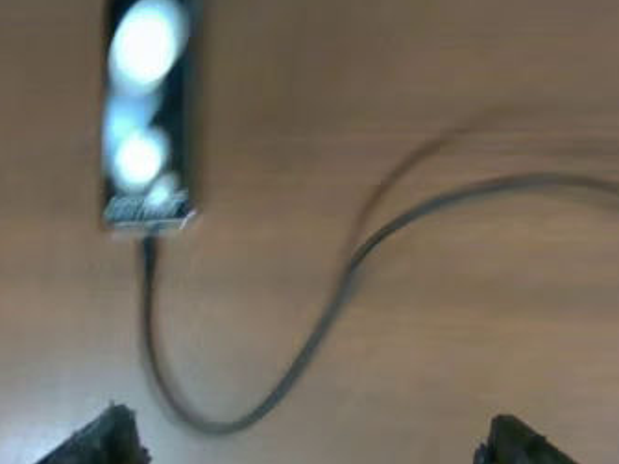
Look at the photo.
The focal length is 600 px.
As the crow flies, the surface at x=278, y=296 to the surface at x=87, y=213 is 6 in.
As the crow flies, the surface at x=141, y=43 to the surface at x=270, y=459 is 11 in.
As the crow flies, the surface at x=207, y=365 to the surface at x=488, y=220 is 7 in.
